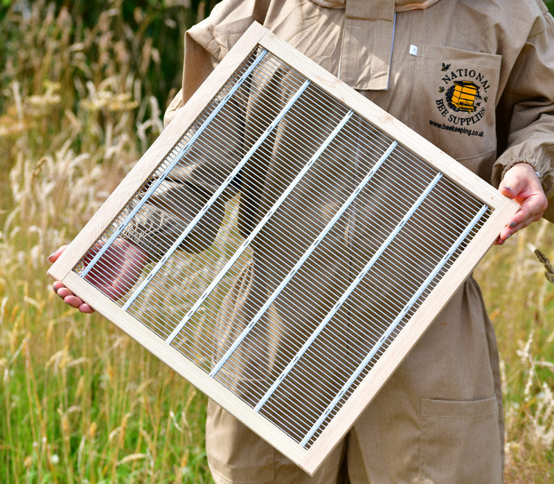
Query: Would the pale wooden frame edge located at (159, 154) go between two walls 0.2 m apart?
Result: Nope
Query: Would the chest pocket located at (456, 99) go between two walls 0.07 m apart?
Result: Nope
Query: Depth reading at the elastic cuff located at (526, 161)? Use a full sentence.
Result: The distance between the camera and the elastic cuff located at (526, 161) comes out to 1.47 m.
